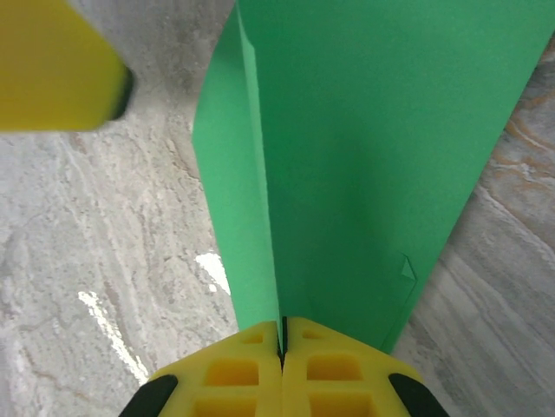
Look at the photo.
So how far is the green paper located at (x=364, y=156) from the spot at (x=135, y=66)? Use a full sentence. -> The green paper located at (x=364, y=156) and the spot at (x=135, y=66) sit about 10.5 centimeters from each other.
Quick one: depth of the green paper located at (x=364, y=156)? Use a full sentence. -> The green paper located at (x=364, y=156) lies at roughly 9.9 centimeters from the camera.
The spot at (x=513, y=112) is how far from the camera? Tell me briefly. -> The scene depth at the spot at (x=513, y=112) is 8.7 centimeters.
Camera-to-spot at (x=78, y=176) range? Tell me briefly. -> The scene depth at the spot at (x=78, y=176) is 15.0 centimeters.
For this image, is the spot at (x=453, y=330) less than 20 centimeters away from the camera? Write 1 for yes and 0 for no. -> 1
What's the difference between how far the spot at (x=57, y=268) is and how far the spot at (x=186, y=325) is from the camera? Use a full sentence. -> The spot at (x=57, y=268) is more remote from the camera than the spot at (x=186, y=325) by 3.0 centimeters.
Need the closer of the spot at (x=135, y=66) and the spot at (x=385, y=206) to the camera. Use a full sentence. -> Out of the spot at (x=135, y=66) and the spot at (x=385, y=206), closest to the camera is the spot at (x=385, y=206).
